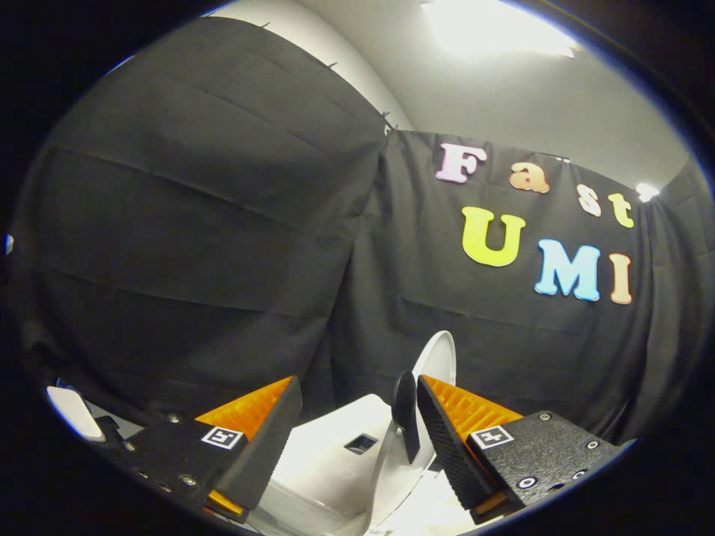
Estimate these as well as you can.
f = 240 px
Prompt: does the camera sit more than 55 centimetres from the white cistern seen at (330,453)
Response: Nope.

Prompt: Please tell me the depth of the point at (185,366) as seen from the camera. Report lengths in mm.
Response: Looks like 545 millimetres.

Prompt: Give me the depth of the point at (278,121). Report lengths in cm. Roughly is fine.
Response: Roughly 74 centimetres.

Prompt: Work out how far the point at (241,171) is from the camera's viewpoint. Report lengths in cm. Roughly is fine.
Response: I'd estimate 67 centimetres.

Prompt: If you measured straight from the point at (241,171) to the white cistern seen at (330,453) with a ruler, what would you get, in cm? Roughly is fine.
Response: That's roughly 86 centimetres.

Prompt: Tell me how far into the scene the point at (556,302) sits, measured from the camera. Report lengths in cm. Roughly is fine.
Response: Estimated at 79 centimetres.

